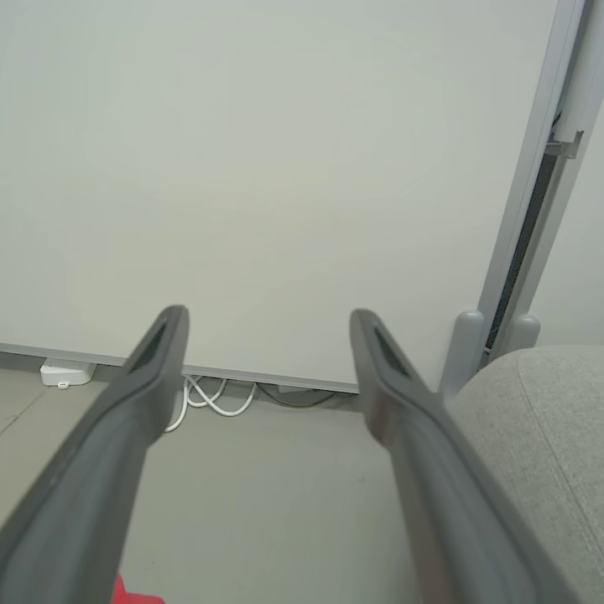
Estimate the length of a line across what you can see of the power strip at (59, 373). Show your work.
Actual span ≈ 10.1 cm
Edges: (39, 371), (91, 377)
Span in the image = √((91 - 39)² + (377 - 371)²) = 52 px
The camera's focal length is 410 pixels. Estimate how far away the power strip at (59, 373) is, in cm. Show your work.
Depth = focal length × actual span / span in the image = 410 × 10.1 / 52 = 79.6 cm
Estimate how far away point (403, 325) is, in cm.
65.9
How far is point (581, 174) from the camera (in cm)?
51.9
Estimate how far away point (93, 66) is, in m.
0.549
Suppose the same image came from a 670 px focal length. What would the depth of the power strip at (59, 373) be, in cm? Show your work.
Depth = focal length × actual span / span in the image = 670 × 10.1 / 52 = 130.1 cm
